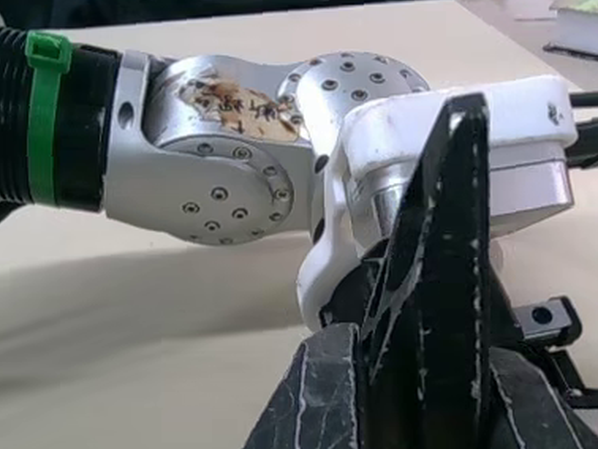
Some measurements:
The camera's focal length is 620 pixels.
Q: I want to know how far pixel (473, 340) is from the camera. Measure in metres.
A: 0.066 metres
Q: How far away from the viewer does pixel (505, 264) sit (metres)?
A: 0.251 metres
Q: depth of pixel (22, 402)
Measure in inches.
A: 8.5 inches
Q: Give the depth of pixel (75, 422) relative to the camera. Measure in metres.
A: 0.206 metres
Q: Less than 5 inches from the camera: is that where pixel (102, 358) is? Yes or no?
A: No
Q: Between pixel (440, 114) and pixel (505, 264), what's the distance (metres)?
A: 0.197 metres
